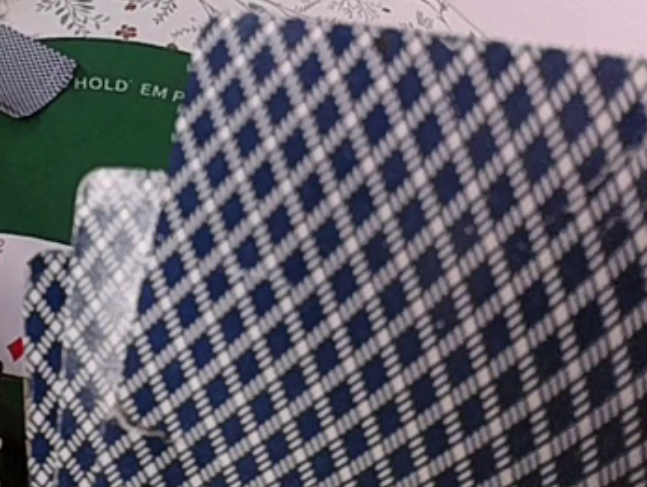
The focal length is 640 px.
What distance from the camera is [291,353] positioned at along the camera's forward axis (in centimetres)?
4.8

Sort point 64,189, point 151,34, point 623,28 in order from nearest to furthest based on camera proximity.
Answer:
point 64,189 < point 151,34 < point 623,28

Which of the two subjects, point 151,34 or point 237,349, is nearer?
point 237,349

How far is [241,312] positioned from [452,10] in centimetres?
63.3

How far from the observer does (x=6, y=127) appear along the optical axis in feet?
1.23

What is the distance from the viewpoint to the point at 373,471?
4.6 cm

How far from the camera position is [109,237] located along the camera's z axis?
0.06 metres

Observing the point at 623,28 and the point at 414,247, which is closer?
the point at 414,247

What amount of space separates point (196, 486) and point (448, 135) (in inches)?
1.40

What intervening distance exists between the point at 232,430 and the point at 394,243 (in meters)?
0.02

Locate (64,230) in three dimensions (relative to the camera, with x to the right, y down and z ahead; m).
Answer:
(-0.154, -0.006, 0.356)

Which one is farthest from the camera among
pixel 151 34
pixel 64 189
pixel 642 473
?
pixel 151 34

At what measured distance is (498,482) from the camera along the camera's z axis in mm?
42

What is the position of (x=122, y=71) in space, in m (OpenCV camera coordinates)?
(-0.145, -0.123, 0.430)

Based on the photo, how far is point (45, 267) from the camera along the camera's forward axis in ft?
0.19

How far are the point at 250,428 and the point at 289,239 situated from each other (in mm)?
16

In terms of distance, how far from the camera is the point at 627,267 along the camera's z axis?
3.8 centimetres

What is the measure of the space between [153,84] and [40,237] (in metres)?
0.15

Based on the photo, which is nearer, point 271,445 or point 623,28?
point 271,445

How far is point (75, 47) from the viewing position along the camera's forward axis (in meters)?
0.43

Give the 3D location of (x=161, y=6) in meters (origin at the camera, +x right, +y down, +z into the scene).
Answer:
(-0.131, -0.193, 0.481)

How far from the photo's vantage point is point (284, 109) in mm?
48
